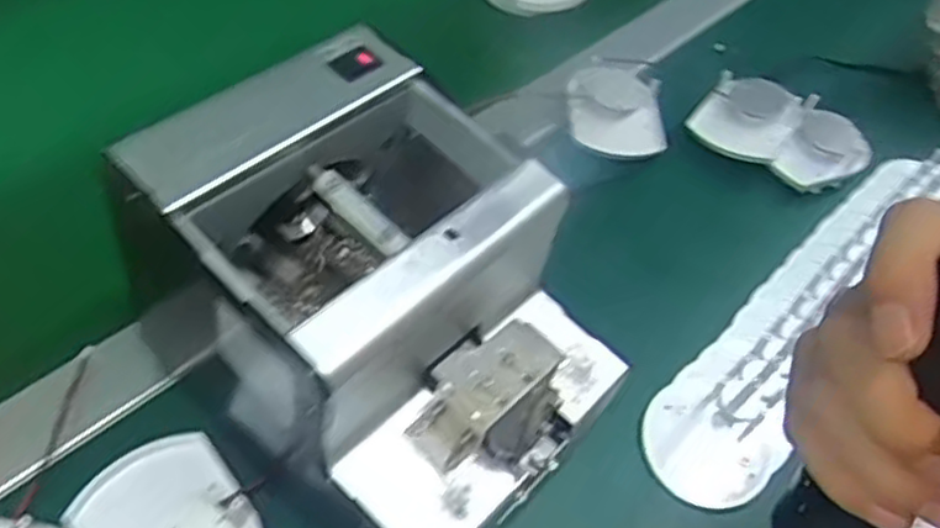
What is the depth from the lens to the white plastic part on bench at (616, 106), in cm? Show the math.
Edges: (566, 112), (660, 112)
Physical size parallel to the image plane ≈ 6.3 cm
Size in pixels = 660 - 566 = 94 px
Focal length ≈ 840 px
Depth = focal length · physical size / size in pixels = 840 · 6.3 / 94 = 56.3 cm
